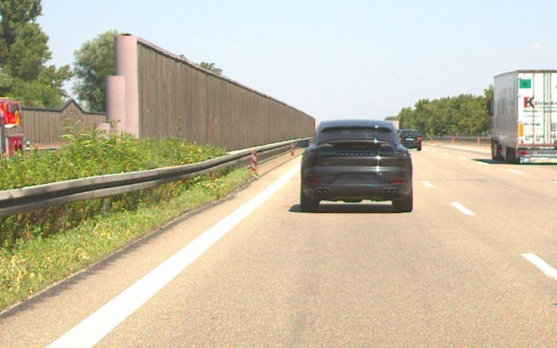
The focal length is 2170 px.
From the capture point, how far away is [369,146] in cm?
3608

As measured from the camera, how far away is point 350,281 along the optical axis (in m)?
21.0

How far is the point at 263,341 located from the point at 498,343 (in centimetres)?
166

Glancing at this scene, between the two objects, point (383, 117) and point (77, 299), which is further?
point (383, 117)

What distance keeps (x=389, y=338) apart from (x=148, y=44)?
1294 inches

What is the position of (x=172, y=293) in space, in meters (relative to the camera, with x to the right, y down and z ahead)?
(-0.96, 1.07, 19.71)

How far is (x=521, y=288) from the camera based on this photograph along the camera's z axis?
20.4 m

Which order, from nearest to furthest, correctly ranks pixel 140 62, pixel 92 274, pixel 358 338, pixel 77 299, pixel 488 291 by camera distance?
pixel 358 338, pixel 77 299, pixel 488 291, pixel 92 274, pixel 140 62

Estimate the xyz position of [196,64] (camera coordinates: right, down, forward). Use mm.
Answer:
(-2280, -3010, 60426)

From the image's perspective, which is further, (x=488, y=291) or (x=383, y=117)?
(x=383, y=117)

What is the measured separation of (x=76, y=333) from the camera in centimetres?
1583

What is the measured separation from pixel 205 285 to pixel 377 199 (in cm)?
1580

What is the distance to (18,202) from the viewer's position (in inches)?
935

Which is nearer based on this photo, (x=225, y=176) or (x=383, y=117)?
(x=383, y=117)

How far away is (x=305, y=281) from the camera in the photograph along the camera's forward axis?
20966 millimetres

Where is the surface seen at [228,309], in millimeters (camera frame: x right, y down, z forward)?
(-412, 1108, 17965)

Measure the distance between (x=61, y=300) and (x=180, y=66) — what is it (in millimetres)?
37537

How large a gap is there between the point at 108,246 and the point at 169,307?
721 centimetres

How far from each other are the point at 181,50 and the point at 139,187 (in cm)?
2320

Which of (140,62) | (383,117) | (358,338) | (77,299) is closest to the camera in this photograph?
(358,338)

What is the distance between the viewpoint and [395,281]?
827 inches

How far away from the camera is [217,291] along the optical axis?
65.1ft

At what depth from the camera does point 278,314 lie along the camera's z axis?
17.5 meters
